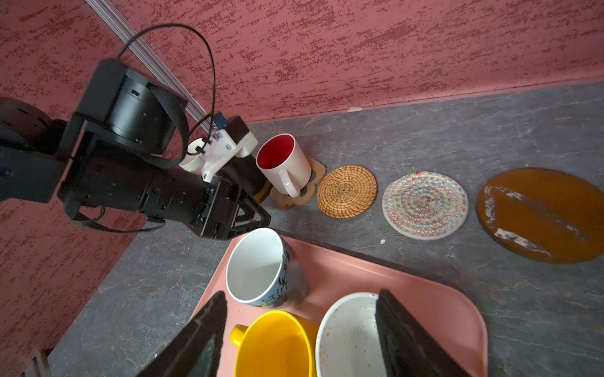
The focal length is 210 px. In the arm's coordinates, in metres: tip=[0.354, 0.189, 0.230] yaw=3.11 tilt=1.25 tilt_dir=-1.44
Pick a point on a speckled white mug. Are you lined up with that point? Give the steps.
Speckled white mug: at (346, 339)
Where the gripper would land if lowered vertically: (381, 355)
Gap right in the image ≈ -0.030 m
Gap up in the image ≈ 0.012 m
Image right, in the arm's axes = (cos(yaw), sin(yaw)) = (cos(3.11), sin(3.11)) = (-1.000, 0.032)
Image up, in the arm's axes = (-sin(yaw), cos(yaw)) = (-0.032, -1.000)
Move = gap right * image right + gap up * image up = -0.030 * (-1.000, 0.032) + 0.012 * (-0.032, -1.000) = (0.030, -0.013) m
Target = tip + move = (0.354, 0.189) + (0.030, -0.013) = (0.384, 0.176) m
Length of the move = sqrt(0.030^2 + (-0.013)^2) = 0.033 m
Lined up (within 0.02 m)? 0.033 >= 0.02, so no
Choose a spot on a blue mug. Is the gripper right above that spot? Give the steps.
Blue mug: at (261, 264)
Where the gripper would land if lowered vertically: (381, 355)
Gap right in the image ≈ -0.121 m
Gap up in the image ≈ 0.092 m
Image right, in the arm's axes = (cos(yaw), sin(yaw)) = (cos(3.11), sin(3.11)) = (-1.000, 0.032)
Image up, in the arm's axes = (-sin(yaw), cos(yaw)) = (-0.032, -1.000)
Move = gap right * image right + gap up * image up = -0.121 * (-1.000, 0.032) + 0.092 * (-0.032, -1.000) = (0.118, -0.096) m
Target = tip + move = (0.354, 0.189) + (0.118, -0.096) = (0.472, 0.093) m
Length of the move = sqrt(0.118^2 + (-0.096)^2) = 0.152 m
Lined up (within 0.02 m)? 0.152 >= 0.02, so no
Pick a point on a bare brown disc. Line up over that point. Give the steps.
Bare brown disc: at (543, 215)
Where the gripper would land if lowered vertically: (381, 355)
Gap right in the image ≈ 0.205 m
Gap up in the image ≈ 0.104 m
Image right, in the arm's axes = (cos(yaw), sin(yaw)) = (cos(3.11), sin(3.11)) = (-1.000, 0.032)
Image up, in the arm's axes = (-sin(yaw), cos(yaw)) = (-0.032, -1.000)
Move = gap right * image right + gap up * image up = 0.205 * (-1.000, 0.032) + 0.104 * (-0.032, -1.000) = (-0.208, -0.097) m
Target = tip + move = (0.354, 0.189) + (-0.208, -0.097) = (0.146, 0.092) m
Length of the move = sqrt((-0.208)^2 + (-0.097)^2) = 0.230 m
Lined up already (within 0.02 m)? 0.230 >= 0.02, so no
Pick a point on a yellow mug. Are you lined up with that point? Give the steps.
Yellow mug: at (274, 346)
Where the gripper would land if lowered vertically: (381, 355)
Gap right in the image ≈ -0.107 m
Gap up in the image ≈ 0.009 m
Image right, in the arm's axes = (cos(yaw), sin(yaw)) = (cos(3.11), sin(3.11)) = (-1.000, 0.032)
Image up, in the arm's axes = (-sin(yaw), cos(yaw)) = (-0.032, -1.000)
Move = gap right * image right + gap up * image up = -0.107 * (-1.000, 0.032) + 0.009 * (-0.032, -1.000) = (0.107, -0.012) m
Target = tip + move = (0.354, 0.189) + (0.107, -0.012) = (0.461, 0.177) m
Length of the move = sqrt(0.107^2 + (-0.012)^2) = 0.108 m
Lined up (within 0.02 m)? 0.108 >= 0.02, so no
